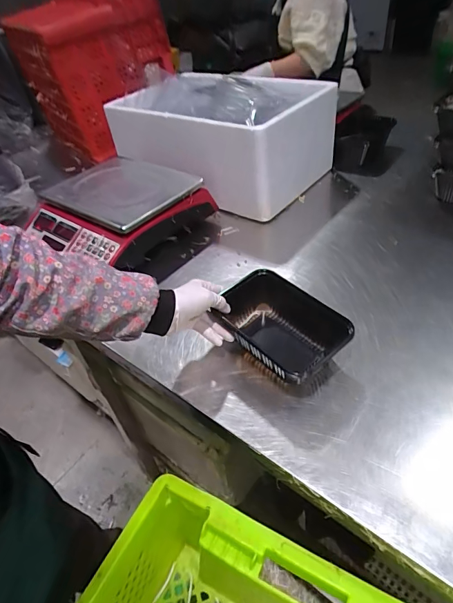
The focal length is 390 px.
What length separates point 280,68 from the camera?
125.9cm

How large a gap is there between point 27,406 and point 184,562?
3.796 ft

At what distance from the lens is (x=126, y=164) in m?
0.891

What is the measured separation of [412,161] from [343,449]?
836 millimetres

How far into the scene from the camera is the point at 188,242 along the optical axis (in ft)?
2.662

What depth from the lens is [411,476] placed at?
1.430ft

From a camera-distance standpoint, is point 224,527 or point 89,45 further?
point 89,45

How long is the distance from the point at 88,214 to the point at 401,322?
0.577 metres

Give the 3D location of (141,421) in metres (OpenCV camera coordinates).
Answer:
(-0.221, 0.313, 1.026)

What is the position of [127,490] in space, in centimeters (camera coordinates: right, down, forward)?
(-31.9, 60.9, 126.4)

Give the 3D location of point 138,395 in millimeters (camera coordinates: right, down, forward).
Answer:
(-204, 219, 913)

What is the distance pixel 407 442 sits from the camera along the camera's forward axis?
464 millimetres

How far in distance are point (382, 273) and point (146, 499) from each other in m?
0.520

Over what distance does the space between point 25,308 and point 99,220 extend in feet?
1.120

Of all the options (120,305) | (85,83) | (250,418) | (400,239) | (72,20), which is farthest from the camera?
(85,83)

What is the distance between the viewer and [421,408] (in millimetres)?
493

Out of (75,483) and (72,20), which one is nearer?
(72,20)

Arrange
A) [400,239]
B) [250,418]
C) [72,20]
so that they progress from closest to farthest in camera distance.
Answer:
[250,418], [400,239], [72,20]

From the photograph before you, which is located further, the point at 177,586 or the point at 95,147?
the point at 95,147

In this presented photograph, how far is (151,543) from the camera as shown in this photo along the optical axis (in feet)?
1.663

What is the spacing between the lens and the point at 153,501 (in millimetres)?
491

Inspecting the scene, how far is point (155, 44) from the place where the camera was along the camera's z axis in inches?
38.42

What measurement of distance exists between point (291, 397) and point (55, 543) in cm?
43.7
